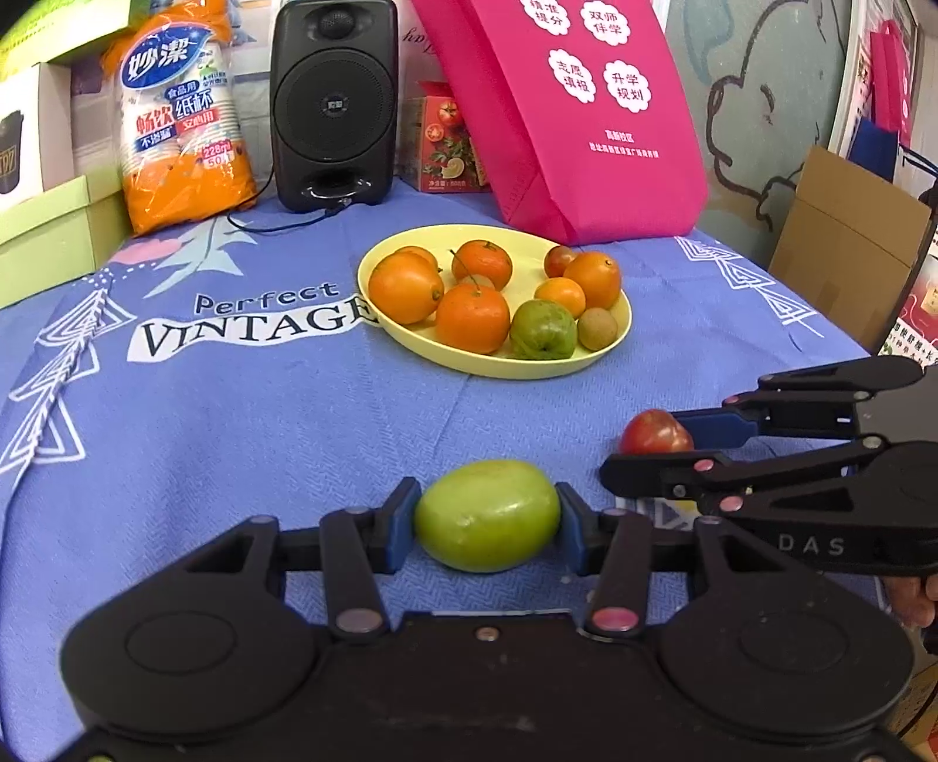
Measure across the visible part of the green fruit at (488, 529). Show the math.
Physical span ≈ 3.6 cm
Edge pixels: (477, 461), (496, 572)
Apparent span = √((496 - 477)² + (572 - 461)²) = 113 px
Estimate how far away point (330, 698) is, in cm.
4.4
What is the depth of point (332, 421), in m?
0.195
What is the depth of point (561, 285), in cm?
28.1
